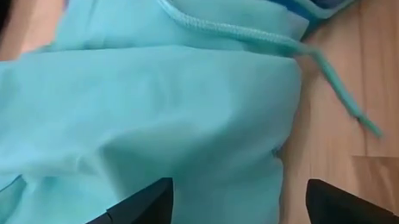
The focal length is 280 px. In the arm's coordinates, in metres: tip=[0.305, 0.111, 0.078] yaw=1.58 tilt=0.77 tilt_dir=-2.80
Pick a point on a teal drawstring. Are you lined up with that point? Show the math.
Teal drawstring: pixel (334, 88)
Spot straight below the gripper: (255, 201)
Offset right in the picture ≈ 0.050 m
Offset up in the picture ≈ 0.077 m
Picture right, in the arm's axes = (cos(yaw), sin(yaw)) = (cos(1.58), sin(1.58)) = (-0.009, 1.000)
Picture up, in the arm's axes = (-sin(yaw), cos(yaw)) = (-1.000, -0.009)
Move = offset right × picture right + offset up × picture up = 0.050 × (-0.009, 1.000) + 0.077 × (-1.000, -0.009) = (-0.077, 0.049) m
Goal = tip + move = (0.305, 0.111) + (-0.077, 0.049) = (0.228, 0.160) m
Distance to move = √((-0.077)² + 0.049²) = 0.091 m
Lined up (within 0.02 m)? 0.091 ≥ 0.02, so no
